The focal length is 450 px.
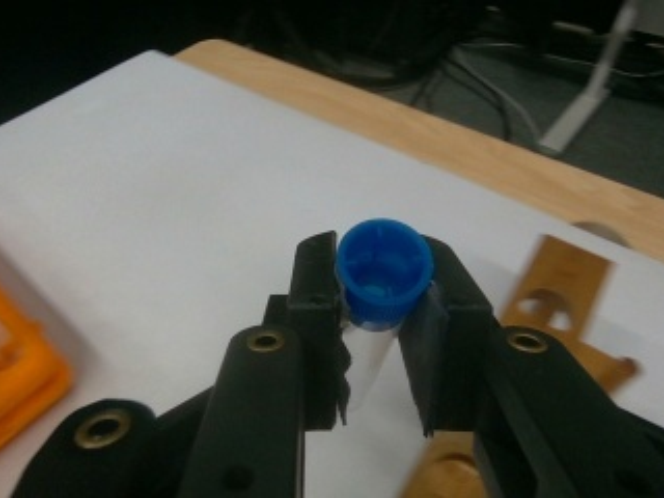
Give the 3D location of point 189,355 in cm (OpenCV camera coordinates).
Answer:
(-9.2, 6.9, 29.1)

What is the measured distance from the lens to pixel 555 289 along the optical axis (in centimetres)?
21.2

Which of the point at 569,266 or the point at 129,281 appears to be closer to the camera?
the point at 569,266

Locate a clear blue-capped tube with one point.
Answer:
(384,272)

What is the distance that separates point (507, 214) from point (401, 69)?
1.46m

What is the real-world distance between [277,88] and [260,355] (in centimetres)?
51.5

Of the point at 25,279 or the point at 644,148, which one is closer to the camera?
the point at 25,279

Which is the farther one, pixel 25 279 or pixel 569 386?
pixel 25 279

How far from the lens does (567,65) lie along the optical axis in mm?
1716

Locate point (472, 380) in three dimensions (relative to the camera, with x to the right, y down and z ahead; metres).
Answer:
(0.024, 0.022, 0.077)

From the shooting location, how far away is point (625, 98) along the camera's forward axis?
1.56 meters

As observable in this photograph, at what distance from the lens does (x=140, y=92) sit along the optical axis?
50.7 centimetres

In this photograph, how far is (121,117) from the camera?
0.47m

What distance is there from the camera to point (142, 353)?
0.963 ft

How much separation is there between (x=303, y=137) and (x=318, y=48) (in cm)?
130.5

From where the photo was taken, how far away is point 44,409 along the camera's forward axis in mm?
269

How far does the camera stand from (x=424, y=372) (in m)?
0.08

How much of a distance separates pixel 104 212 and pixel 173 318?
0.445 feet
